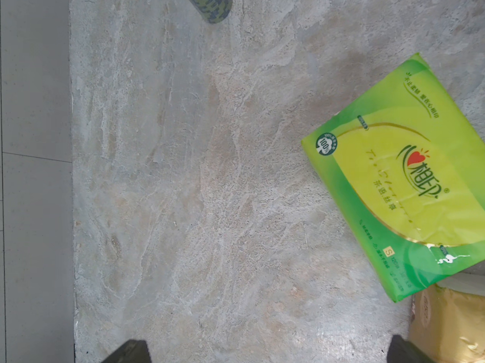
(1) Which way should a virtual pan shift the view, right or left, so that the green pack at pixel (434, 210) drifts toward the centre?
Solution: Right
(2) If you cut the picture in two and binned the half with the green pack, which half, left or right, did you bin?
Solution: Right
